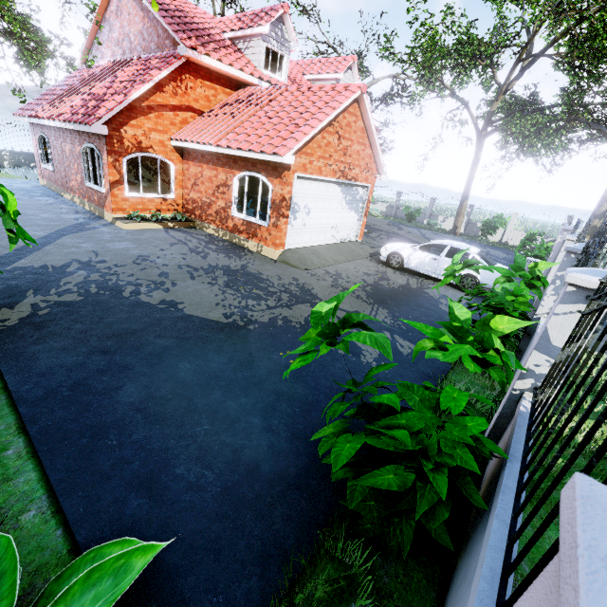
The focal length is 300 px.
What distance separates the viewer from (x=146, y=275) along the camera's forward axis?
7.68m

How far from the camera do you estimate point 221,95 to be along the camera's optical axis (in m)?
13.1

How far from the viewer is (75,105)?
11.8 m

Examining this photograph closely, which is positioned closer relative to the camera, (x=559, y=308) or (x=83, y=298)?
(x=559, y=308)

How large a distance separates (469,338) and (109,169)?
1294 centimetres

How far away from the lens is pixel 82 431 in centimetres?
341

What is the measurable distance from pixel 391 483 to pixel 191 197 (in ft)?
44.2

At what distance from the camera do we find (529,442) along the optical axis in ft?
7.82

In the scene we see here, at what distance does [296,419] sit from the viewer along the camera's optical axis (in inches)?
159

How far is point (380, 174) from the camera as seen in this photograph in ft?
45.4

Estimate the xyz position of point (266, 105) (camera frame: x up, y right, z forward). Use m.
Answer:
(7.60, -1.44, 11.66)

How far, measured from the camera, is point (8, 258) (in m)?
7.32

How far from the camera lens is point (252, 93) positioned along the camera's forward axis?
12758 millimetres

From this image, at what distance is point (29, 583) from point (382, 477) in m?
2.74

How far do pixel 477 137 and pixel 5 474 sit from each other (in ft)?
92.0

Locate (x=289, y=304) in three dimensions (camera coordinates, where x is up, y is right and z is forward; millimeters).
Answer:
(-35, -335, 7395)

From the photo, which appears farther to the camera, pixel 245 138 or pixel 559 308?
pixel 245 138

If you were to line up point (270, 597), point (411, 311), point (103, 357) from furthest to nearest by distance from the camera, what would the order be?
point (411, 311), point (103, 357), point (270, 597)

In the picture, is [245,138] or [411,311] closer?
[411,311]

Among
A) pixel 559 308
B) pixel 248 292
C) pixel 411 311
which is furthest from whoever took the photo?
pixel 411 311

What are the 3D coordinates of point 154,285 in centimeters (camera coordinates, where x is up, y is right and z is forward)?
(42, -354, 718)

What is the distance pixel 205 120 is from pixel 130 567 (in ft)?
45.6

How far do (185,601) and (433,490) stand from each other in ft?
6.62
